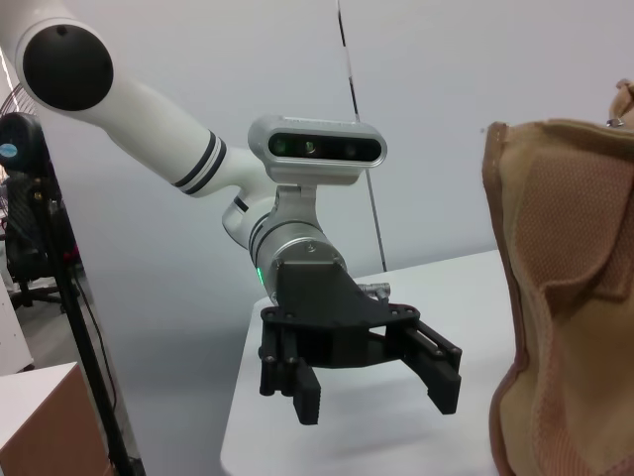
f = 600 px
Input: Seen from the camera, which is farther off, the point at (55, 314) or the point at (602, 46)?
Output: the point at (55, 314)
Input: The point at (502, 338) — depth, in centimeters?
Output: about 56.7 cm
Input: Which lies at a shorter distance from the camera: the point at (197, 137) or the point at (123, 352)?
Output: the point at (197, 137)
